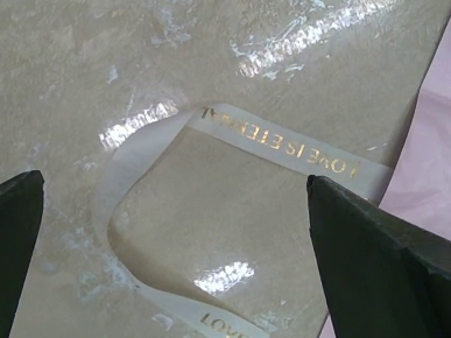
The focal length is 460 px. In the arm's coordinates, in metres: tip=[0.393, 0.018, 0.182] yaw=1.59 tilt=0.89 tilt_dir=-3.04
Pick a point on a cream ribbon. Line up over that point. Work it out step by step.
Cream ribbon: at (231, 125)
Spot straight below the gripper: (209, 154)
Offset right in the picture ≈ 0.015 m
Offset up in the picture ≈ 0.021 m
Picture right, in the arm's axes = (cos(yaw), sin(yaw)) = (cos(1.59), sin(1.59)) = (-0.019, 1.000)
Picture up, in the arm's axes = (-sin(yaw), cos(yaw)) = (-1.000, -0.019)
Move = offset right × picture right + offset up × picture up = 0.015 × (-0.019, 1.000) + 0.021 × (-1.000, -0.019) = (-0.021, 0.015) m
Target = tip + move = (0.393, 0.018) + (-0.021, 0.015) = (0.372, 0.033) m
Length of the move = √((-0.021)² + 0.015²) = 0.026 m
Already lined up (within 0.02 m)? 0.026 ≥ 0.02, so no
